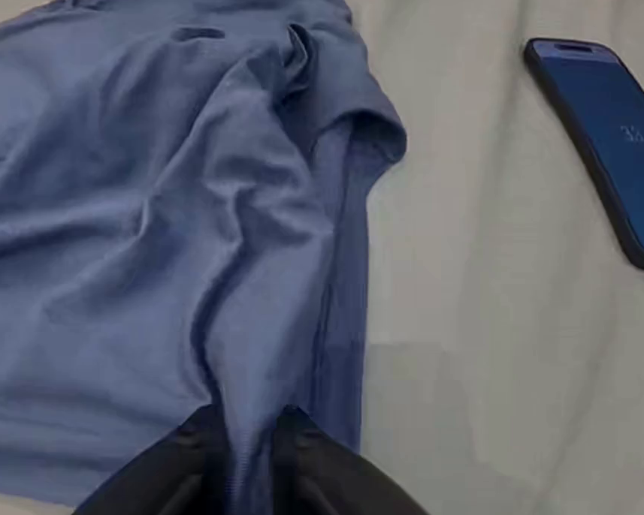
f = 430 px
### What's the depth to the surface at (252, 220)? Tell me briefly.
The surface at (252, 220) appears at a camera distance of 6 inches.

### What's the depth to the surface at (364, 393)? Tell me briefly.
The surface at (364, 393) appears at a camera distance of 5 inches.

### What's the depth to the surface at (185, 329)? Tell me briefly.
The surface at (185, 329) appears at a camera distance of 5 inches.

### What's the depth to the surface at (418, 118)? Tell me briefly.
The surface at (418, 118) appears at a camera distance of 8 inches.

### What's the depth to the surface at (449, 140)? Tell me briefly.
The surface at (449, 140) appears at a camera distance of 8 inches.

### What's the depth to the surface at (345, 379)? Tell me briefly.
The surface at (345, 379) appears at a camera distance of 5 inches.

